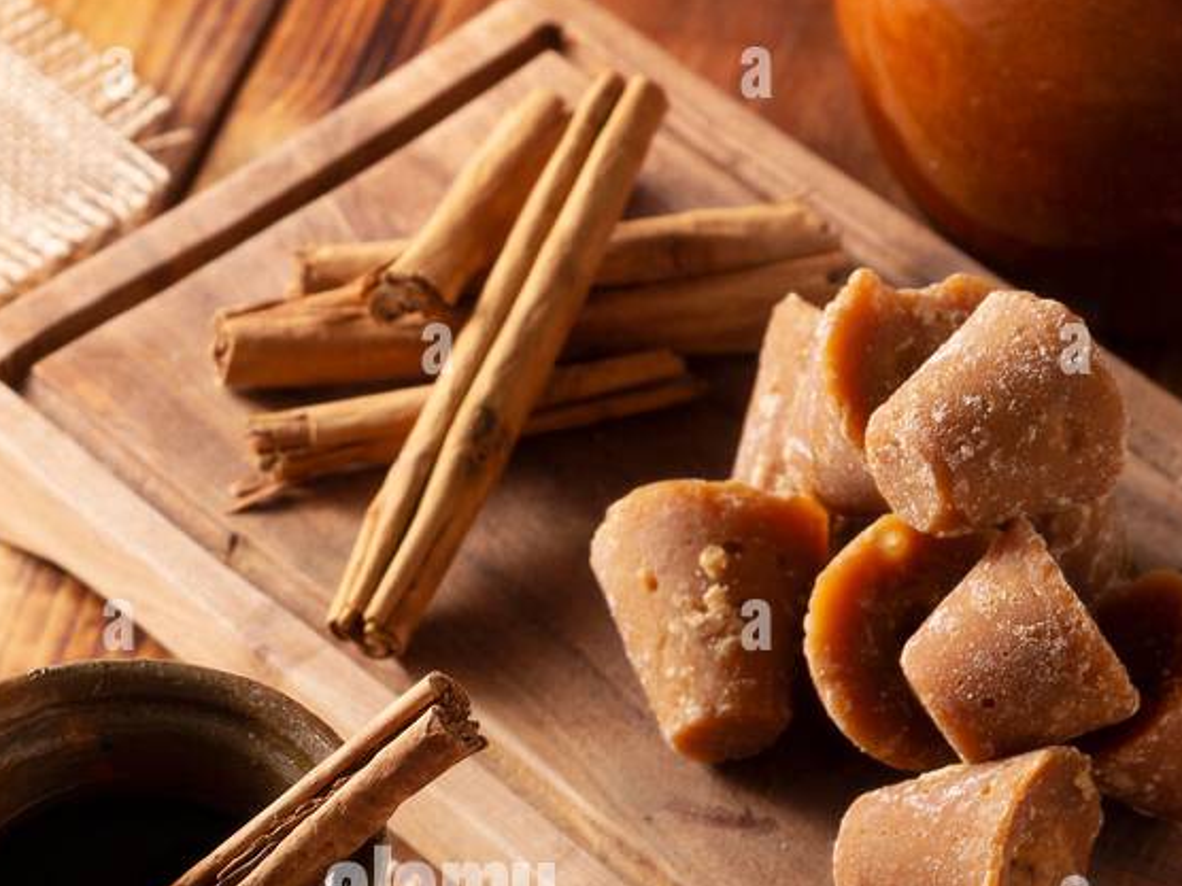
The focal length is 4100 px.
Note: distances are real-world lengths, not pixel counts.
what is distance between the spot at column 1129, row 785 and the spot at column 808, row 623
5.7 centimetres

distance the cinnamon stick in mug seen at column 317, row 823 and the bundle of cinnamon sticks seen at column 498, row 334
16.2 centimetres

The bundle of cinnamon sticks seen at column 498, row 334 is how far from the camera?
71.4 centimetres

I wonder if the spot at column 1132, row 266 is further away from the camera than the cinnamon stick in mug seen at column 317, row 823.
Yes

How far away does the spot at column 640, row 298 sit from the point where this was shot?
73.1 centimetres

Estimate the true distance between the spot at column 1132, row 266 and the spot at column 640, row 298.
9.0 centimetres

